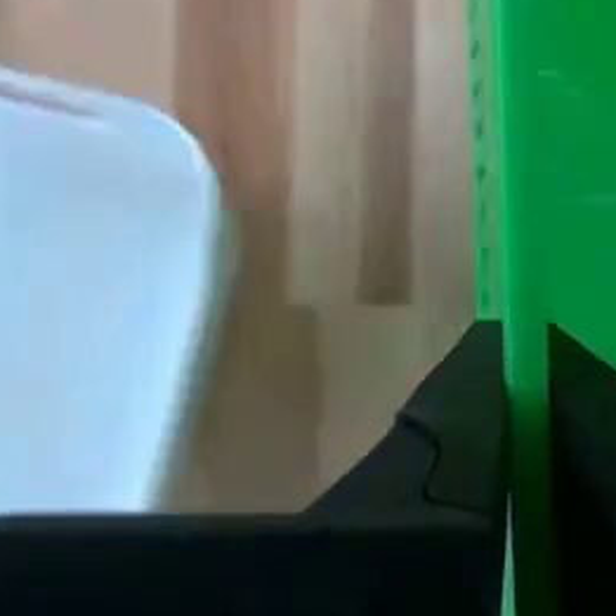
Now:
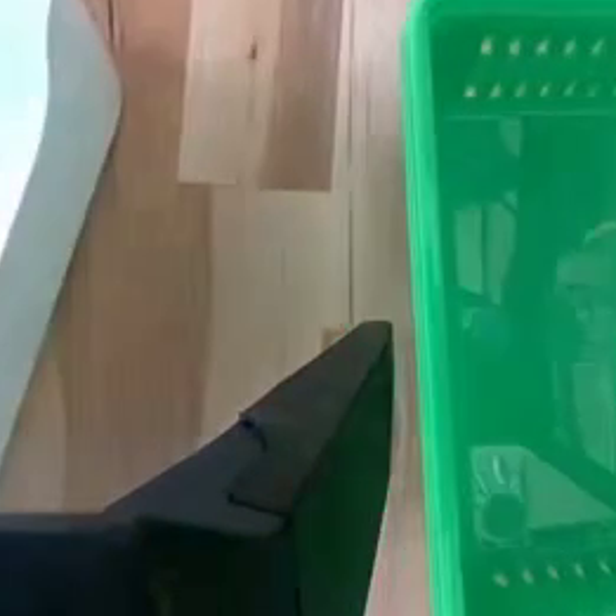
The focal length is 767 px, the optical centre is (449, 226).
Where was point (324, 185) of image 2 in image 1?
[407, 299]
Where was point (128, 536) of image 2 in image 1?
on the gripper
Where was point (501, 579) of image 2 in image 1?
out of view
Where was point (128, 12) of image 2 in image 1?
[243, 167]
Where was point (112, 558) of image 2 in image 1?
on the gripper
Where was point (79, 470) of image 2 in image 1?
hidden
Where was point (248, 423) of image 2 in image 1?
on the gripper
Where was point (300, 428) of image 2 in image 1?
on the gripper
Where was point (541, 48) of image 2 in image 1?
hidden
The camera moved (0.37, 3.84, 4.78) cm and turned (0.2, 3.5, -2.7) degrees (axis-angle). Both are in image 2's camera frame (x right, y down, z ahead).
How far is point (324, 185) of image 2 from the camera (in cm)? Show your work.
Match in image 1: (407, 299)
Lens distortion: small
Corrected for the turn = (407, 299) rotated by (-0.2, -3.5, 2.7) degrees = (356, 299)
Disparity in y = 299 − 185 = 114 px
Pixels from centre = 299 − 226 = 73 px
Depth = (focal length × move down − pixels from centre × move ahead) / disparity = (767 × 3.84 − 73 × 4.78) / 114 = (2945.28 − 348.94) / 114 = 2596.34 / 114 = 22.8 cm
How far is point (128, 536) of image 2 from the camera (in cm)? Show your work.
Match in image 1: it moves with the camera, so can't triangulate
Depth ≈ 3.4 cm
